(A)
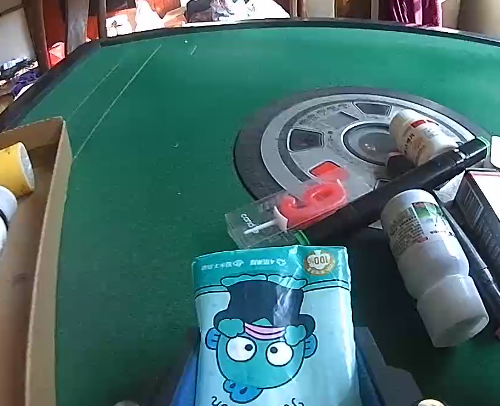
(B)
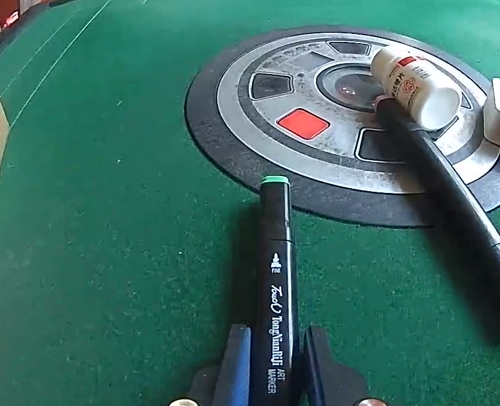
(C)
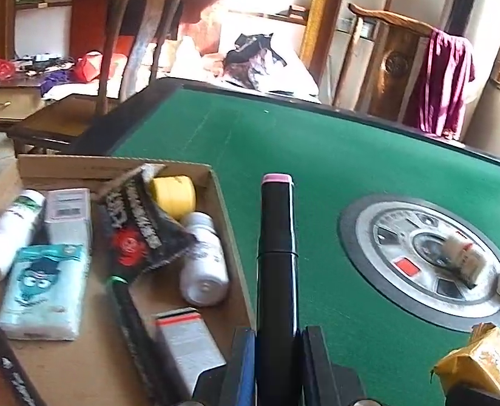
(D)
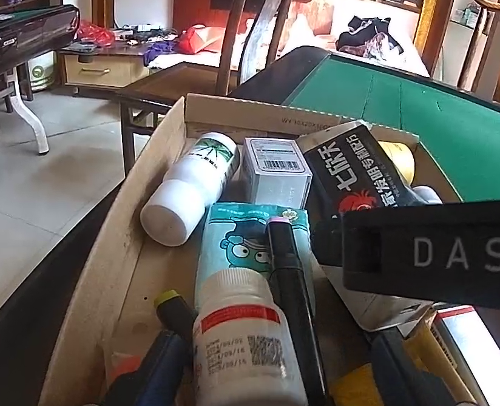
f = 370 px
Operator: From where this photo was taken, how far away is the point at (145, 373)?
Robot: ~0.091 metres.
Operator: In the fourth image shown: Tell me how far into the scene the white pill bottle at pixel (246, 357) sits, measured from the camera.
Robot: ~0.103 metres.
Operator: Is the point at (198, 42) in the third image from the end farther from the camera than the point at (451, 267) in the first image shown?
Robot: Yes.
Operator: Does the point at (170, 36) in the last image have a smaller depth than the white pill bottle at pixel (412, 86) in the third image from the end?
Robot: No.
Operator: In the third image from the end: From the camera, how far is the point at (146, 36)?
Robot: ~0.321 metres.
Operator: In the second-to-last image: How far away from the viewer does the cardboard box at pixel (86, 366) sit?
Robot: ~0.196 metres.
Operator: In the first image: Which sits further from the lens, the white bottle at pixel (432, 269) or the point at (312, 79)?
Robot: The point at (312, 79).
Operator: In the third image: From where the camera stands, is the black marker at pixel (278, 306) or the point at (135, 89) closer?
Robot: The black marker at pixel (278, 306).
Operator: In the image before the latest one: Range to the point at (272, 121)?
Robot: ~0.618 metres.
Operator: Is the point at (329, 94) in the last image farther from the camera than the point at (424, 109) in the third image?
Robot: No.
